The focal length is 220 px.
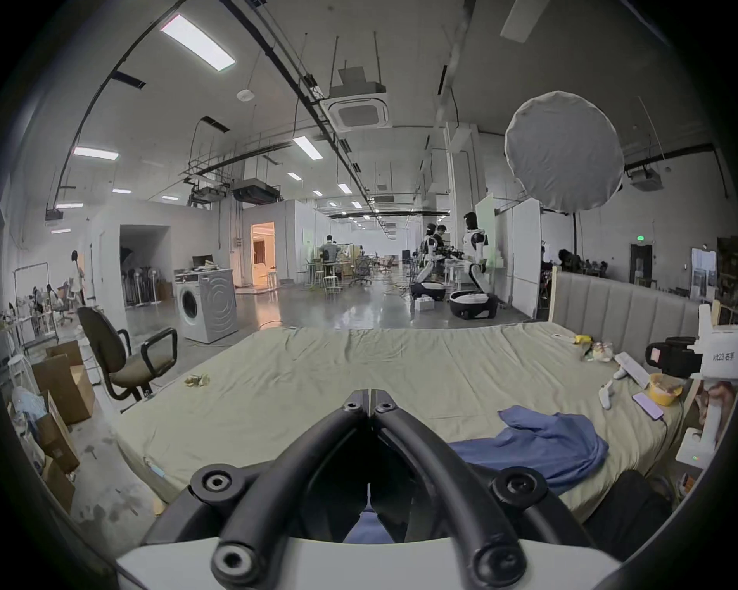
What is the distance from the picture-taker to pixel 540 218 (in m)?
2.233

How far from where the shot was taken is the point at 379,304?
14.217 ft

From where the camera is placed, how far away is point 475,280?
3.001m

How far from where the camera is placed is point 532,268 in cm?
258.2

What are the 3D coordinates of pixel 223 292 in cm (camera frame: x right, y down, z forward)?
(-175.8, -3.6, 230.5)

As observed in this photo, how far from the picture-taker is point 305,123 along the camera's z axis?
4.104m

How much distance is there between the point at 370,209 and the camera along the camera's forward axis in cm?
731.2

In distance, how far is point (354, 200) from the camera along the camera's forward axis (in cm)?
748.4

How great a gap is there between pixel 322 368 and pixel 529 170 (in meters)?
1.669

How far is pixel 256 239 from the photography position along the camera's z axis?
6.978m

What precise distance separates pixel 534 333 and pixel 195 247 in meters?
8.003

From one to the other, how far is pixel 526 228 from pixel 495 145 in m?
4.787

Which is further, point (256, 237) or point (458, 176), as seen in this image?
point (256, 237)

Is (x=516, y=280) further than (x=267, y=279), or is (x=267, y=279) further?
(x=267, y=279)

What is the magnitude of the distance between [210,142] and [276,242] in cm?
423.3

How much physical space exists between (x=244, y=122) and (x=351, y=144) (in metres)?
3.607

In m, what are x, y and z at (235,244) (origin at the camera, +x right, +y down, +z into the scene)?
(-4.601, -1.744, 6.590)

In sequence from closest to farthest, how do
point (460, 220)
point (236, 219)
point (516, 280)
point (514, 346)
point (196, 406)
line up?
point (196, 406) < point (514, 346) < point (516, 280) < point (460, 220) < point (236, 219)

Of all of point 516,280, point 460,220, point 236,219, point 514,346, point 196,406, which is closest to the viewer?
point 196,406

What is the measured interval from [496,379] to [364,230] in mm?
7062

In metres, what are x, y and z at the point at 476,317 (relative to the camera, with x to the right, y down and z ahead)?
(1.541, 0.325, 2.924)

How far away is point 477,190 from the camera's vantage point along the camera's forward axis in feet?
17.484

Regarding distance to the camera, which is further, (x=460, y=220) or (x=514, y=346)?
(x=460, y=220)
